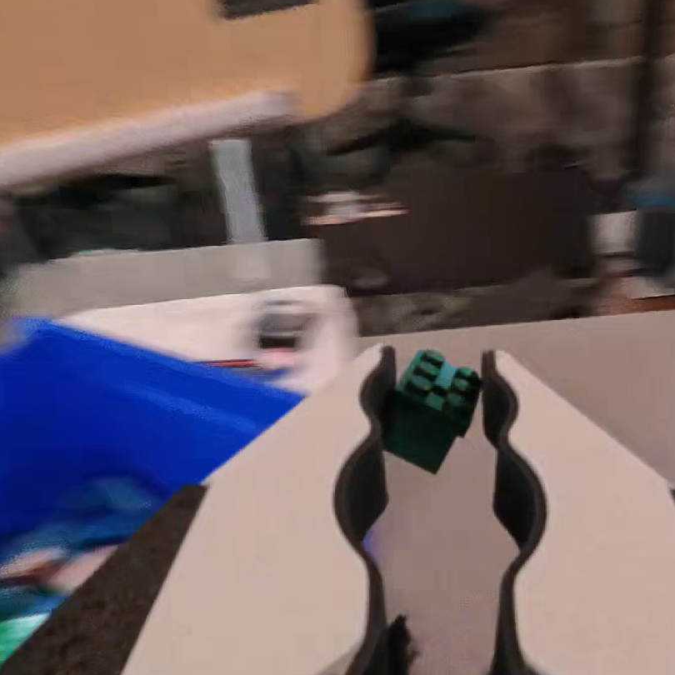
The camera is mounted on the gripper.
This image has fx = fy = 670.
**What is the depth value of the spot at pixel <479, 189>?
a. 583 millimeters
b. 1298 millimeters
c. 870 millimeters
d. 1936 millimeters**
a.

**What's the camera's distance to the spot at pixel <258, 57>?
a. 296 millimeters
b. 665 millimeters
c. 444 millimeters**
c.

**Is distance camera to the spot at pixel <479, 304> smaller than 400 millimeters?
a. Yes
b. No**
b.

